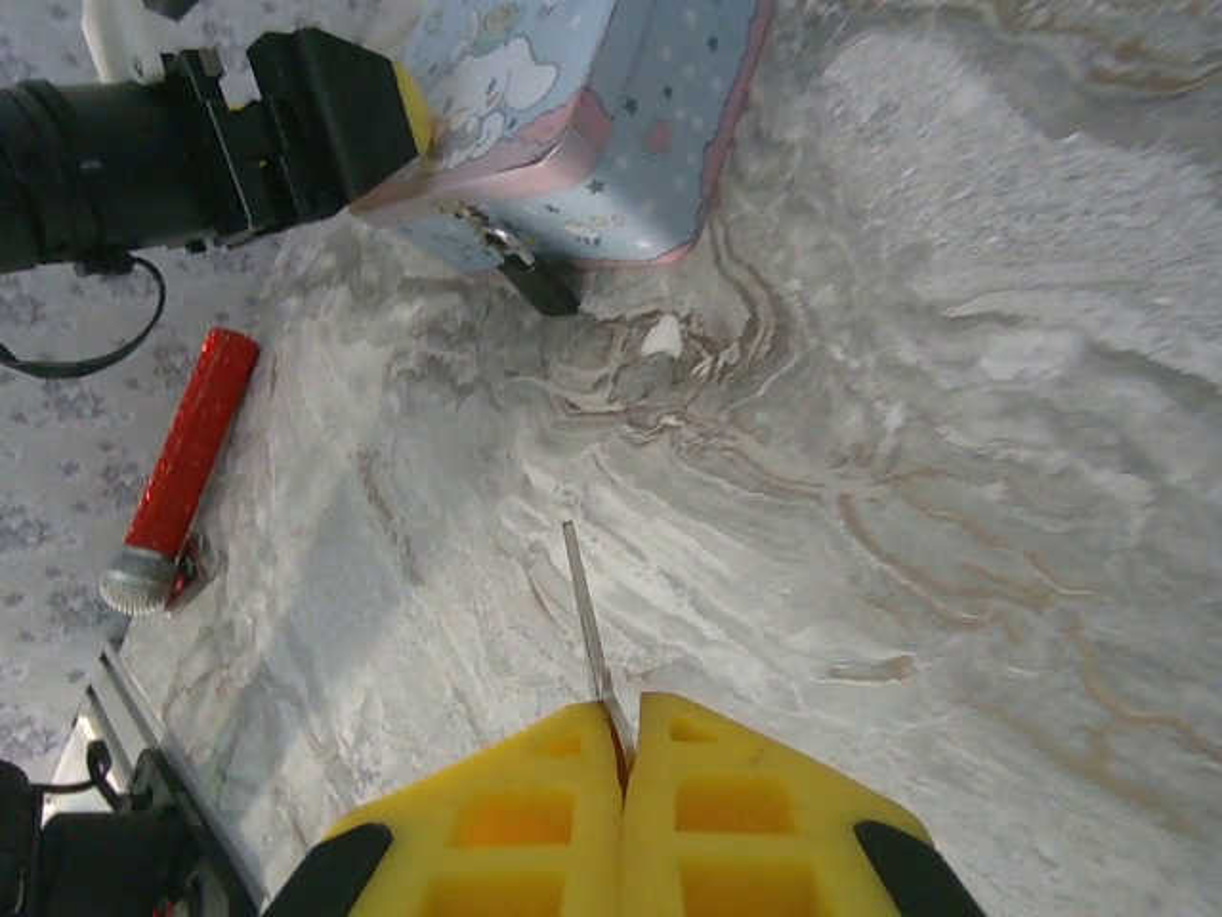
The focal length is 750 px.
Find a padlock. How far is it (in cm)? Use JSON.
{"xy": [537, 279], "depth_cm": 32.3}
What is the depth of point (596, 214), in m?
0.281
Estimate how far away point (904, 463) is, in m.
0.208
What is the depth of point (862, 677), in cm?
19.7
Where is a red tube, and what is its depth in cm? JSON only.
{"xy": [188, 455], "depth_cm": 58.1}
